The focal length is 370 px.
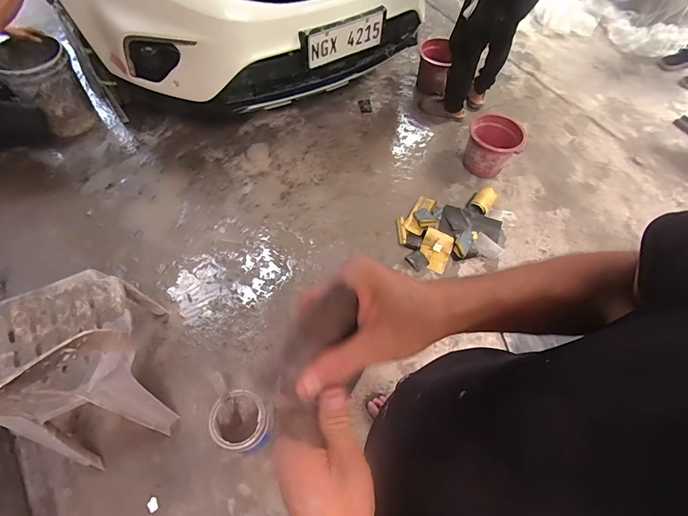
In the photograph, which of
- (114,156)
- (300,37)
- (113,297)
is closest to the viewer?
(113,297)

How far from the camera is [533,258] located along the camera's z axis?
1592 millimetres

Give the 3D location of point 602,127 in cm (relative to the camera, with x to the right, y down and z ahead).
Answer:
(129.4, -65.2, 185.7)

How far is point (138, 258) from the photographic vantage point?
5.078 ft

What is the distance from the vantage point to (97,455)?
3.755 ft

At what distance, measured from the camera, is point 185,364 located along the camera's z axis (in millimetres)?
1356

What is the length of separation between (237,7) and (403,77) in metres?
1.201

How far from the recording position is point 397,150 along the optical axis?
1.904 metres

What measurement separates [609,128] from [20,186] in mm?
2706

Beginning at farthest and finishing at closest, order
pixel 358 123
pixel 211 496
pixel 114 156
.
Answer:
1. pixel 358 123
2. pixel 114 156
3. pixel 211 496

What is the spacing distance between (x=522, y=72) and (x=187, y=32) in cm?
177.6

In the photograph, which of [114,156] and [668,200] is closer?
[668,200]

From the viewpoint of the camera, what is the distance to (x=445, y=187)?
181.9 cm

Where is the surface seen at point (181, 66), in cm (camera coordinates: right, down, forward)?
(-59.8, -70.3, 136.1)

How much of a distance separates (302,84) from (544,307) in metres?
1.533

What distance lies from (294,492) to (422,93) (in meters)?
2.270

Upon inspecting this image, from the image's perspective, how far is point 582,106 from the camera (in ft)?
6.347

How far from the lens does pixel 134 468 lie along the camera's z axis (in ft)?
3.845

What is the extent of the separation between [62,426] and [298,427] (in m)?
1.323

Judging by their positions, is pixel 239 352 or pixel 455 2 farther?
pixel 455 2

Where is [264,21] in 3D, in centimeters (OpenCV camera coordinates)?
(-28.1, -83.2, 130.4)

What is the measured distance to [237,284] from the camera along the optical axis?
4.998 ft
